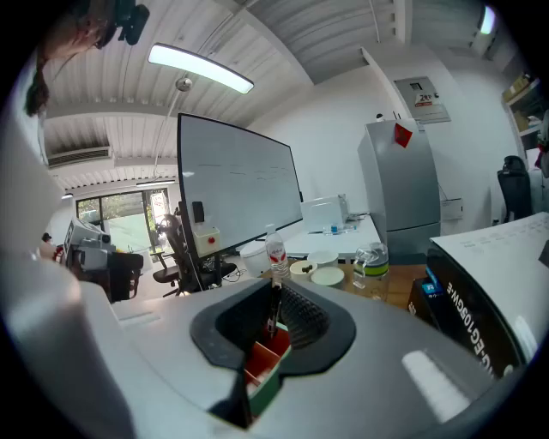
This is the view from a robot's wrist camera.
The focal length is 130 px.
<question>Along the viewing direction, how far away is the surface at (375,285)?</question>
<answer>17cm</answer>
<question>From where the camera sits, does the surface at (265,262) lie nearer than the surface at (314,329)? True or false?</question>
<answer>false</answer>
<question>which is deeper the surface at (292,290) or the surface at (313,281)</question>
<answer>the surface at (313,281)</answer>
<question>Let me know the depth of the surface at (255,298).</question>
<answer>9cm</answer>
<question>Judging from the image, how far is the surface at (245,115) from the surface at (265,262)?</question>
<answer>290cm</answer>
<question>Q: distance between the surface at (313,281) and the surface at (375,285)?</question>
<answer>14cm</answer>
